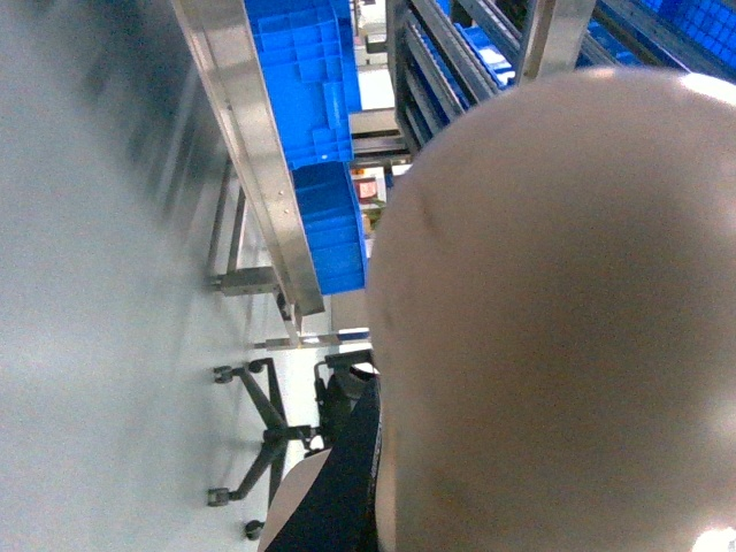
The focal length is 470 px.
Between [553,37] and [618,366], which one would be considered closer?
[618,366]

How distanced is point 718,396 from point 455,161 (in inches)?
1.63

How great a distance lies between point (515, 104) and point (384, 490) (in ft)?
0.201

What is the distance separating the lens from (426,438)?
0.209ft

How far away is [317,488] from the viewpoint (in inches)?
2.98

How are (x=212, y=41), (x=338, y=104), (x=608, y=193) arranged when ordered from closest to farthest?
(x=608, y=193), (x=212, y=41), (x=338, y=104)

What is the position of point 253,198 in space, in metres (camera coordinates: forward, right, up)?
(0.923, -0.251, 0.173)

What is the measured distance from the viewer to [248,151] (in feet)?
2.752

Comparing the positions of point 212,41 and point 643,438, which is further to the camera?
point 212,41

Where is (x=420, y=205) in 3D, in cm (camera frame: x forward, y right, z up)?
(6.3, 0.6, 1.1)

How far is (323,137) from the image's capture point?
3.019 feet

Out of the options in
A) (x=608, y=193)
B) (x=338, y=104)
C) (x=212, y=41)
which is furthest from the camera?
(x=338, y=104)

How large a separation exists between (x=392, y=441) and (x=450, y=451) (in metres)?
0.015

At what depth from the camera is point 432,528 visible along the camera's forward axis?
64 mm

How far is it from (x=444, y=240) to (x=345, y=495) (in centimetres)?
4.5

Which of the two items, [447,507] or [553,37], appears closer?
[447,507]

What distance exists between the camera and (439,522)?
0.063 meters

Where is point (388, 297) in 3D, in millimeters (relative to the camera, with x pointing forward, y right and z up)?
(66, 1, -2)

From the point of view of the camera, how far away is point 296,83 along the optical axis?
0.818m

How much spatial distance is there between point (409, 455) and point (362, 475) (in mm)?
14

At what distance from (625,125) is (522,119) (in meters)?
0.012

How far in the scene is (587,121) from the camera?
0.056 metres

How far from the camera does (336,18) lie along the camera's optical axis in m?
0.735
